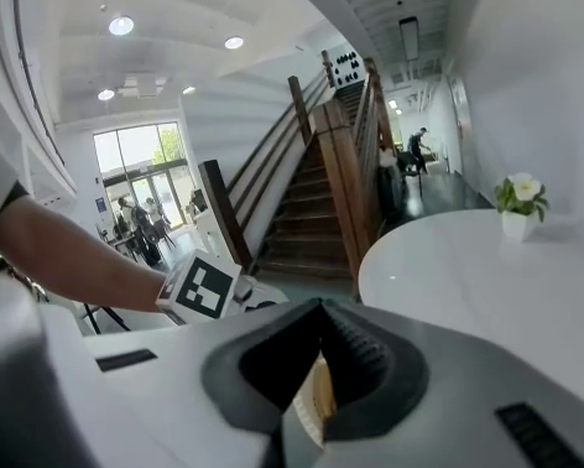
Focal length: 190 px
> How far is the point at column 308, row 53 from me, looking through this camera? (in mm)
Roughly 3160mm from the viewpoint.
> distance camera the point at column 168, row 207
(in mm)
Maybe 6096mm.
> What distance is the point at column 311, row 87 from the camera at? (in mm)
The depth is 3149mm.
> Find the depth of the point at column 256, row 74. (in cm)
Roughly 212.4cm.
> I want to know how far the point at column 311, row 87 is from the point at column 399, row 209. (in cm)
I get 312.8cm.
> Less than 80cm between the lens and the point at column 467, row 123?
Nope.
